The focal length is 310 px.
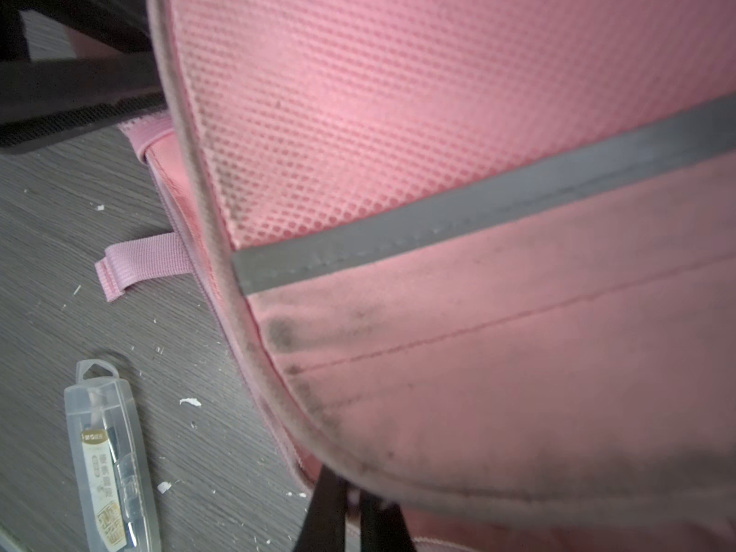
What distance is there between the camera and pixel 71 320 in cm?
21.1

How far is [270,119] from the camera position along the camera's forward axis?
71mm

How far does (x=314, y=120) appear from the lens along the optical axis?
0.233ft

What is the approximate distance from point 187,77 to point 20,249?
0.263 metres

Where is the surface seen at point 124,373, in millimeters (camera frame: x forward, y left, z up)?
(202, 165, -62)

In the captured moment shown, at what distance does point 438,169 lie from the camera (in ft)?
0.232

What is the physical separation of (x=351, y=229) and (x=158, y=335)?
185 millimetres

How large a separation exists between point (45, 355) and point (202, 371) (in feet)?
0.459

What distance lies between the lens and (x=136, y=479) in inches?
7.44

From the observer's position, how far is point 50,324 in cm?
21.6

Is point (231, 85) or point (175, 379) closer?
point (231, 85)

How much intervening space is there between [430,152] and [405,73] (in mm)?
17

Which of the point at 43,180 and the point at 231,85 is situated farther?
the point at 43,180

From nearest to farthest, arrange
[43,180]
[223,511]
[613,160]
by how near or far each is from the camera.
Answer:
1. [613,160]
2. [223,511]
3. [43,180]

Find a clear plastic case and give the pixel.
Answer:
(111, 459)

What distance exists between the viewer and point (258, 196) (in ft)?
0.236

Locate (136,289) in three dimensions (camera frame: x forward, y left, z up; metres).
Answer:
(0.197, 0.152, -0.008)

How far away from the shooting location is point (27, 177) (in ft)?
0.707
